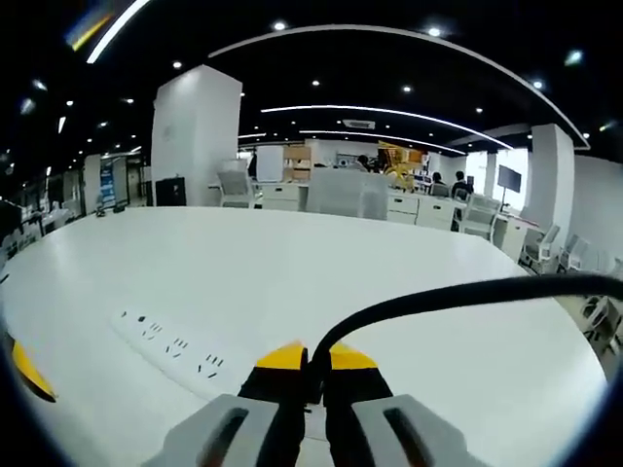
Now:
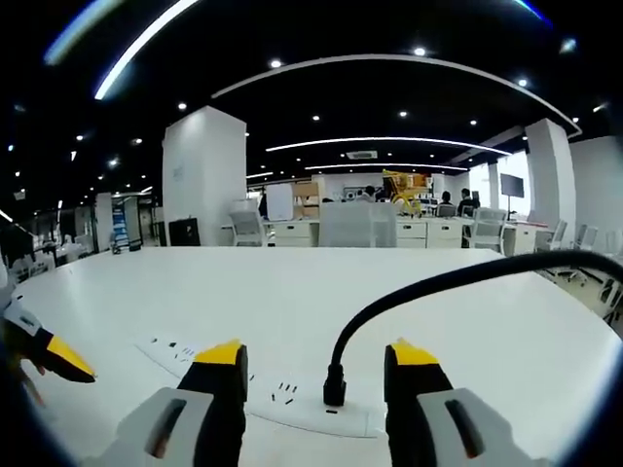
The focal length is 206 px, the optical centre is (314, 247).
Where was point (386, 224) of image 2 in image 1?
[378, 195]
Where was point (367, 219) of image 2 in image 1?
[358, 188]
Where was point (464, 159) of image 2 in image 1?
[464, 143]
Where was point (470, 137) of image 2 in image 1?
[473, 123]
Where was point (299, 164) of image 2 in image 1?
[293, 127]
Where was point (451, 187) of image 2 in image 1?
[446, 168]
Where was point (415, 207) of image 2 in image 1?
[408, 182]
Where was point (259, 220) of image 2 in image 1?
[248, 180]
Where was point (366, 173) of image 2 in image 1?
[361, 142]
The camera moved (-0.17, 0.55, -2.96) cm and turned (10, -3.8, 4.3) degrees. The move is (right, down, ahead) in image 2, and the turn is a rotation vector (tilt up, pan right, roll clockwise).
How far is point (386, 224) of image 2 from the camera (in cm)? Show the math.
Match in image 1: (378, 195)
Lens distortion: small
Without the rotation = (378, 195) rotated by (-10, 3.8, -4.3) degrees = (388, 226)
Disparity in x = 388 - 386 = 2 px, too small to triangulate
Estimated depth ~ 111.3 cm
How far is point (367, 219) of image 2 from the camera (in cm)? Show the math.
Match in image 1: (358, 188)
Lens distortion: small
Without the rotation = (358, 188) rotated by (-10, 3.8, -4.3) degrees = (368, 221)
Disparity in y = 221 - 219 = 2 px, too small to triangulate
Estimated depth ~ 115.6 cm
